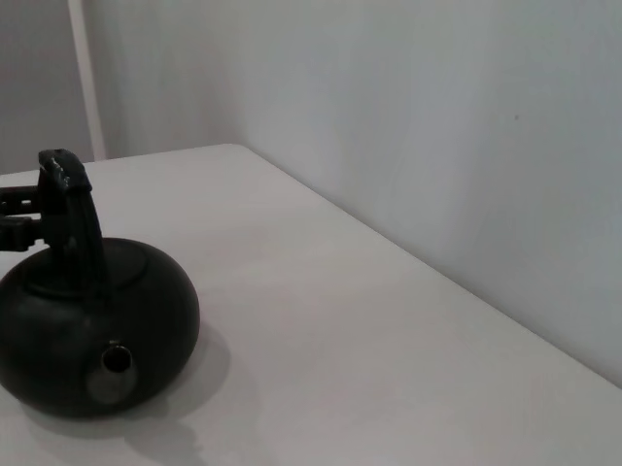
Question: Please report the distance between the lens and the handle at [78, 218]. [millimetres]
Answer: around 319 mm

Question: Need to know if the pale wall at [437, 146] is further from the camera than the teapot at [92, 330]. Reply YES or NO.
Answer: YES

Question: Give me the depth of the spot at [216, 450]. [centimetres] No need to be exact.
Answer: around 35 cm

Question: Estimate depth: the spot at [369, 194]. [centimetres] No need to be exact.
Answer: around 61 cm

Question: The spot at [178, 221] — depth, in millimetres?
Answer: around 624 mm

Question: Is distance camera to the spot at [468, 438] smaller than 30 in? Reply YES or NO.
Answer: YES

